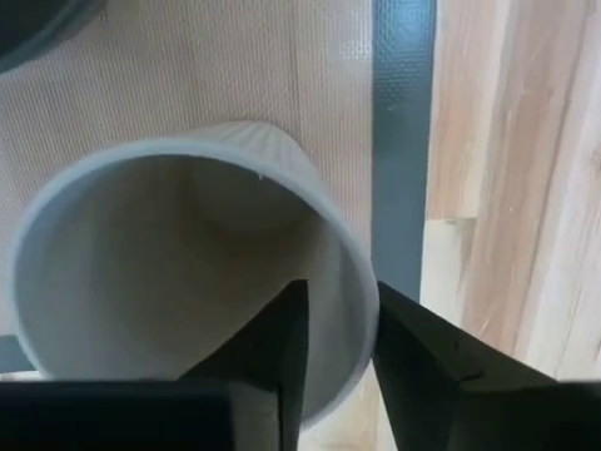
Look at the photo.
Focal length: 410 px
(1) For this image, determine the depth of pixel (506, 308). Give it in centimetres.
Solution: 21.9 cm
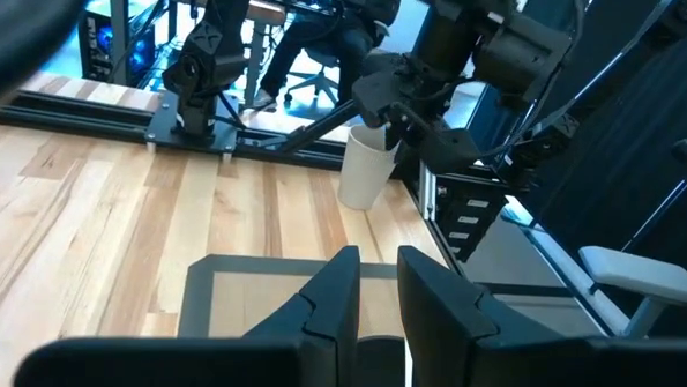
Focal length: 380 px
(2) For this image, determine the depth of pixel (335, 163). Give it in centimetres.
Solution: 64.6 cm
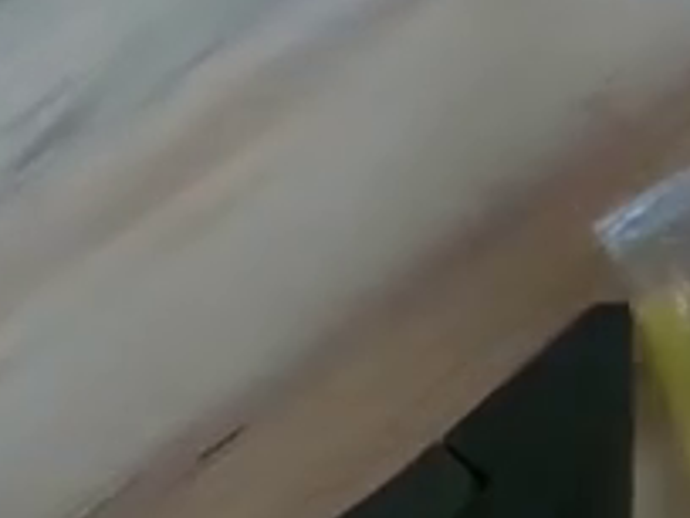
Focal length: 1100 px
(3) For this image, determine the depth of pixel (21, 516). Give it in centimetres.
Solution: 13.2 cm
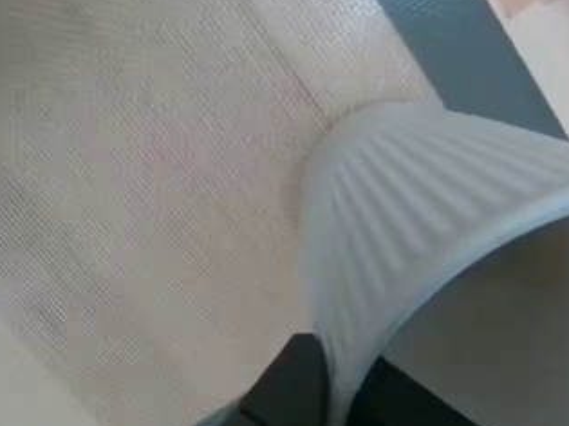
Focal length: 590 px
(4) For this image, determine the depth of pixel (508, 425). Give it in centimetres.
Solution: 13.1 cm
